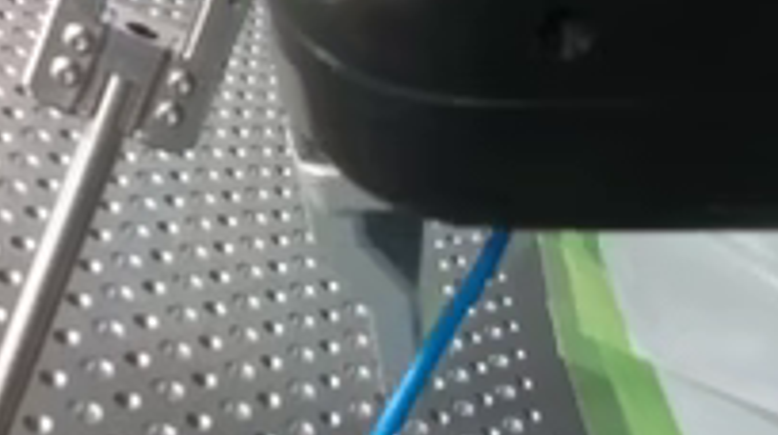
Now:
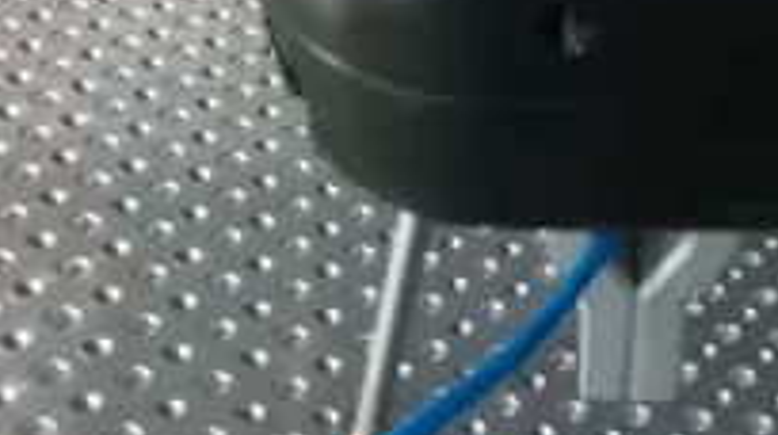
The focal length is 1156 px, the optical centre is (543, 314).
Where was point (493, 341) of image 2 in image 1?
[161, 421]
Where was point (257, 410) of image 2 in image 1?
out of view
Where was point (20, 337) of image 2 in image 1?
out of view
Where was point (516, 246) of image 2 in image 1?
[219, 341]
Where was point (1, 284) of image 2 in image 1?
out of view
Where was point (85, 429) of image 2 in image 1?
out of view
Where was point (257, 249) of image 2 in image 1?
out of view
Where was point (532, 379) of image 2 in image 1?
out of view
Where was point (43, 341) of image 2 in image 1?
out of view
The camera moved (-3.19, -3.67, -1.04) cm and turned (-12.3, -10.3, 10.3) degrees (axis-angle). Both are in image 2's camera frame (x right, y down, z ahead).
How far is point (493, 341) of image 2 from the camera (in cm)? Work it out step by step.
Same point in image 1: (161, 421)
Lens distortion: small
Corrected for the turn = (161, 421) rotated by (12.3, 10.3, -10.3) degrees = (383, 219)
Disparity in y = 219 − 341 = -122 px
Pixels from centre = 219 − 314 = -95 px
Depth = (focal length × move down − pixels from centre × move ahead) ÷ disparity = (1156 × (-3.67) − (-95) × (-1.04)) ÷ (-122) = (-4242.52 − 98.8) ÷ (-122) = -4341.32 ÷ (-122) = 35.6 cm
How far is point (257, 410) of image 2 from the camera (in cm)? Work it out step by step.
Same point in image 1: out of view, so can't triangulate
Depth ≈ 30.7 cm
